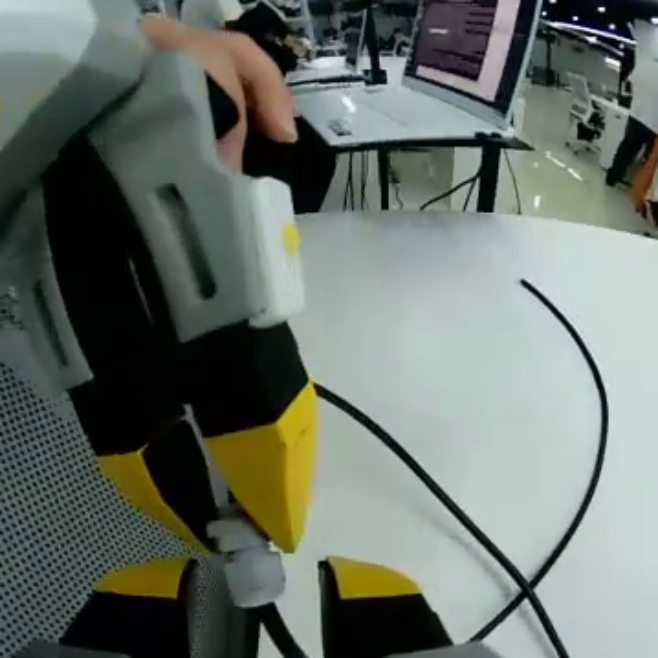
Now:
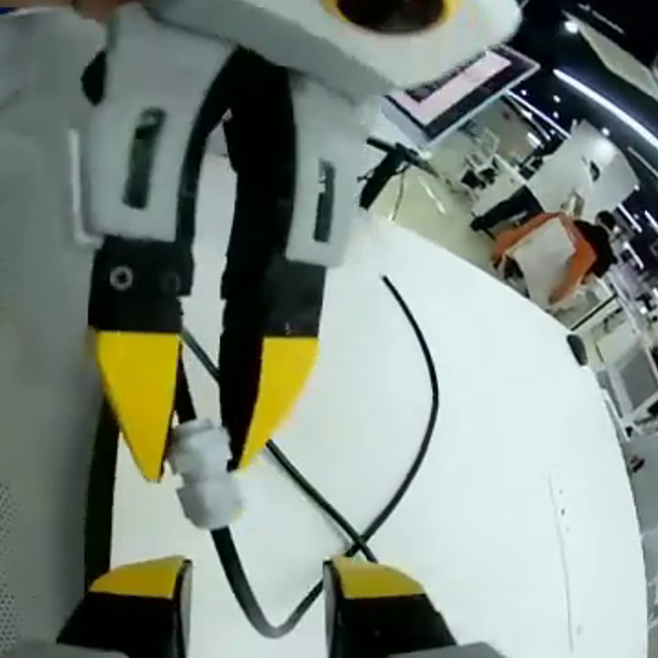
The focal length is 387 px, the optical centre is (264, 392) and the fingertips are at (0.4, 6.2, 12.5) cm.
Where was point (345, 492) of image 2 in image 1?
[514, 534]
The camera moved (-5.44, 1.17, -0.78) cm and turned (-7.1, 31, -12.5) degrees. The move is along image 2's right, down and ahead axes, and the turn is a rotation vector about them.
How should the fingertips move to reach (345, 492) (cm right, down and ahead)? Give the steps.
Match in image 1: (514, 534)
Lens distortion: too large to triangulate
Depth ≈ 29.8 cm
Right of the camera ≈ 6.5 cm
Down from the camera ≈ 8.0 cm
Offset = (right, down, depth) - fingertips = (6.5, 8.0, 29.8) - (0.4, 6.2, 12.5) = (6.1, 1.8, 17.3) cm
Between the fingers? no
